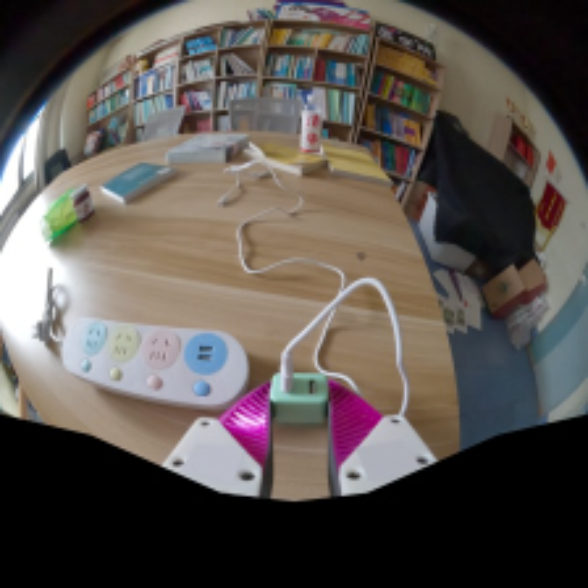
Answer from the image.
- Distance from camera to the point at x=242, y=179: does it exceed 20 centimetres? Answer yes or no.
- yes
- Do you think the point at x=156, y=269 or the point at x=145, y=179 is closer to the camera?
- the point at x=156, y=269
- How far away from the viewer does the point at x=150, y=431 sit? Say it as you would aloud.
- sixteen centimetres
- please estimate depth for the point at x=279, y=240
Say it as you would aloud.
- thirty-four centimetres
